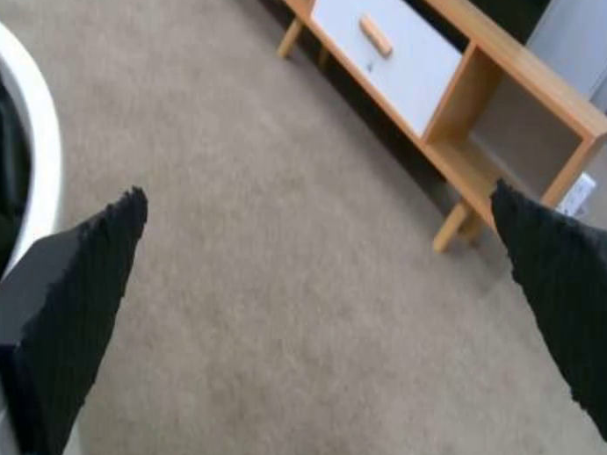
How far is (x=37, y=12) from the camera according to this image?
3.160ft

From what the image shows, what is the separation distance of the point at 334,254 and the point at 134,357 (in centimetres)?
46.5

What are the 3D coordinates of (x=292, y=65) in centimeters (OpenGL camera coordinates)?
(-3.7, 41.6, -144.3)

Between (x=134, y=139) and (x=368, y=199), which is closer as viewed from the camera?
(x=134, y=139)

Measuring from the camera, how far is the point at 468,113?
1193mm

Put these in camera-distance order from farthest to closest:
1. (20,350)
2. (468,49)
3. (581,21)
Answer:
(581,21) > (468,49) > (20,350)

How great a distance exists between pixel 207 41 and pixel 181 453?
3.182 ft

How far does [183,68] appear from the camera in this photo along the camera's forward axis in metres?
1.11

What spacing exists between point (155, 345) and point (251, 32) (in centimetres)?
105.3

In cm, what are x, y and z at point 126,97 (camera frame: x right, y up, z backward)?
(-39.6, 22.0, -93.3)

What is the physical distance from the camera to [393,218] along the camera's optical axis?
1.14 meters

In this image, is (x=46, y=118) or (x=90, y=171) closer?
(x=46, y=118)

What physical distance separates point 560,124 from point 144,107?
1.05 meters

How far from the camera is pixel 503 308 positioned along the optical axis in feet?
3.69

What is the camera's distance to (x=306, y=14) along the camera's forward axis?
4.215 ft

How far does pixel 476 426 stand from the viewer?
827mm

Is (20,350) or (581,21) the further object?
(581,21)

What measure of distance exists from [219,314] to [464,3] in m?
0.95

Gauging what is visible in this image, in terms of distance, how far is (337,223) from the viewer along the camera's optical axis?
101.3 centimetres

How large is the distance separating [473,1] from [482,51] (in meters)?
0.34

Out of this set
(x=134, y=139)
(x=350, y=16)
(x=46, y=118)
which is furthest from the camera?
(x=350, y=16)

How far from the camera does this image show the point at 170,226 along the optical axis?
0.77 metres

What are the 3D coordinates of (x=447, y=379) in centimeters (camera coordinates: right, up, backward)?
(28.4, -22.6, -86.6)
